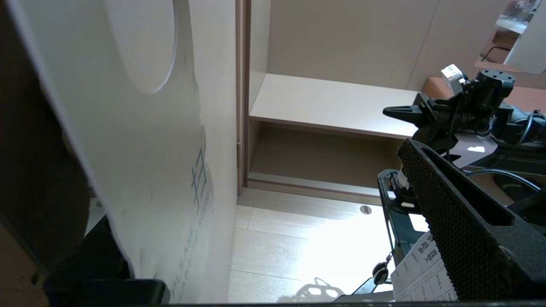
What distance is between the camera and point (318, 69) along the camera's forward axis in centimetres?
145.4

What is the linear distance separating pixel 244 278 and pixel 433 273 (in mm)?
761

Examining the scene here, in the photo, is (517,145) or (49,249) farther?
(517,145)

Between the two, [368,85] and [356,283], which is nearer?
[356,283]

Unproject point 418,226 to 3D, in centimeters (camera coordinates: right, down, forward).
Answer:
(29.9, 14.1, 57.5)

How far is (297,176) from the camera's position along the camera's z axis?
138.0 cm

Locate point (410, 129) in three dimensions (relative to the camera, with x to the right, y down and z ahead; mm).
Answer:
(549, -119, 1124)

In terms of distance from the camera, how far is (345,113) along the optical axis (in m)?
1.24

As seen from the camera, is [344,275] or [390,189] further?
[344,275]

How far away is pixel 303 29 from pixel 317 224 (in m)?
0.94

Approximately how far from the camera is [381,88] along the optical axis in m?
1.43

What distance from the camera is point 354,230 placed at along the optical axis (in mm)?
1226

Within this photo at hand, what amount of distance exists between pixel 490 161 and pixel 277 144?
1095 mm

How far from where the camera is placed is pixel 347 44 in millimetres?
1335

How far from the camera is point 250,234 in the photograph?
3.838ft

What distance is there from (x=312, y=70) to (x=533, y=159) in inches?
43.48

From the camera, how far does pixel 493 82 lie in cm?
47.3

